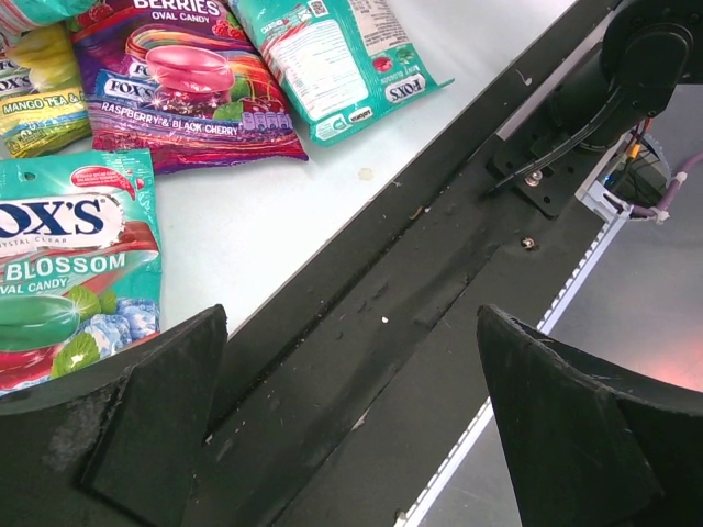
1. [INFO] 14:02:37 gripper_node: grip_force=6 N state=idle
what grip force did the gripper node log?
6 N
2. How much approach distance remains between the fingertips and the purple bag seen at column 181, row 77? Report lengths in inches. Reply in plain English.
The forward distance from the fingertips along the approach axis to the purple bag seen at column 181, row 77 is 7.1 inches.
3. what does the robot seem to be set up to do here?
It looks set up to pick up bags of candy from the white surface.
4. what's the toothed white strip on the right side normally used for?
It looks like a slotted cable duct, which is normally used to route and protect wiring.
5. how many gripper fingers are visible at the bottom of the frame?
two
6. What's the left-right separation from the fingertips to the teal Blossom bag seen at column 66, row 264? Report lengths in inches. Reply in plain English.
To line the gripper up with the teal Blossom bag seen at column 66, row 264, it needs to move 6.2 inches left.
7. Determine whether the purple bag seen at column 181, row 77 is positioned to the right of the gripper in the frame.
No.
